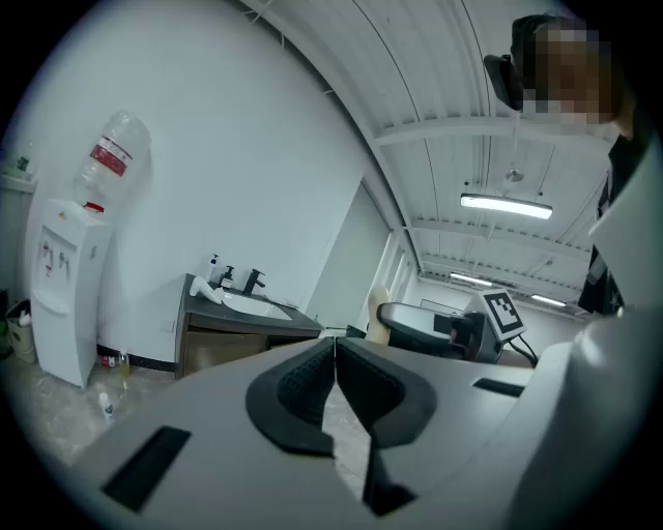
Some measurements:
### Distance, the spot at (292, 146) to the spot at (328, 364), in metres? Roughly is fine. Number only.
1.4

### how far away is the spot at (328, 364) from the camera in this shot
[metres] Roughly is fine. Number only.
0.1

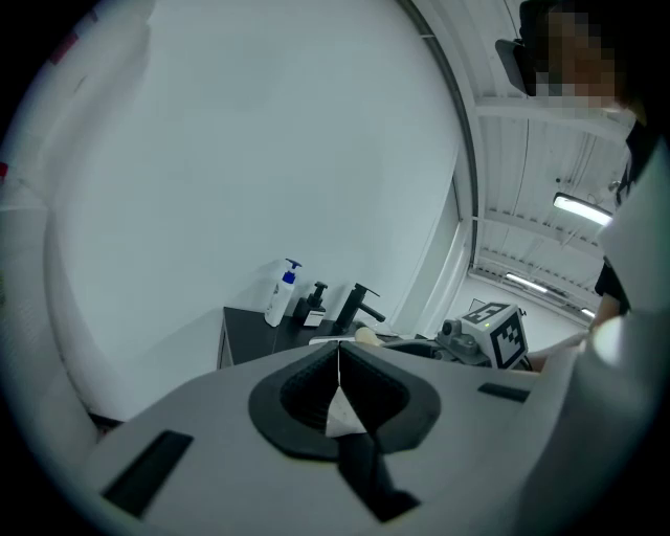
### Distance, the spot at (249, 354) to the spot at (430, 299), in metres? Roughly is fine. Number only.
2.5

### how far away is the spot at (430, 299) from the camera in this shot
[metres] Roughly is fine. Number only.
2.2

